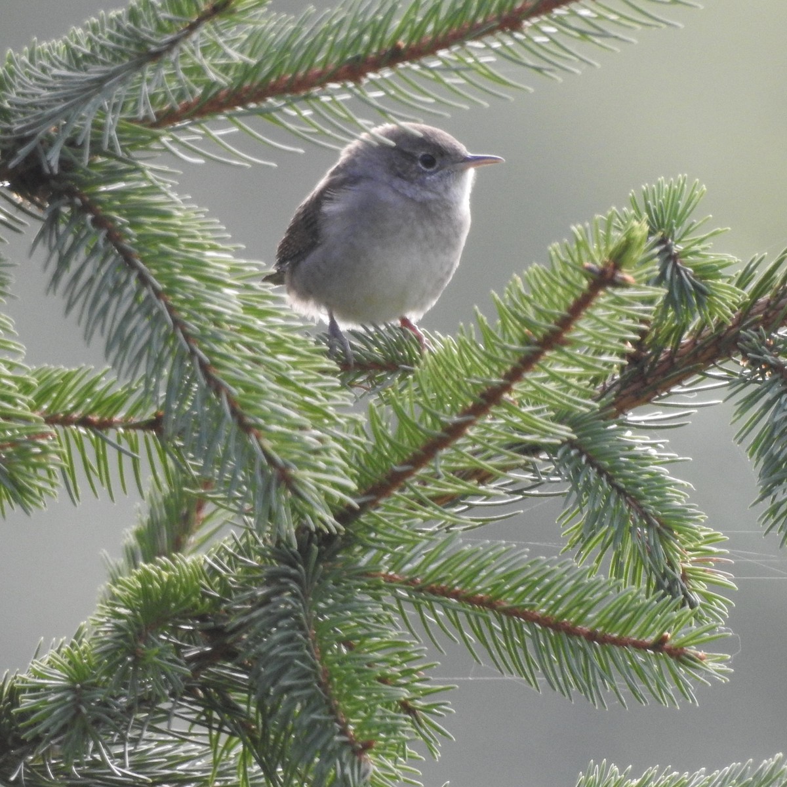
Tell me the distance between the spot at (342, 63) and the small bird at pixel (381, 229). approximately 200 mm
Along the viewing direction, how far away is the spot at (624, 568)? approximately 245 mm
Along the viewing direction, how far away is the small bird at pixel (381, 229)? approximately 409 mm
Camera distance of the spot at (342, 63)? approximately 210 mm
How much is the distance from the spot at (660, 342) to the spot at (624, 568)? approximately 41 mm
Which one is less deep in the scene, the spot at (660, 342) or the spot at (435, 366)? the spot at (435, 366)
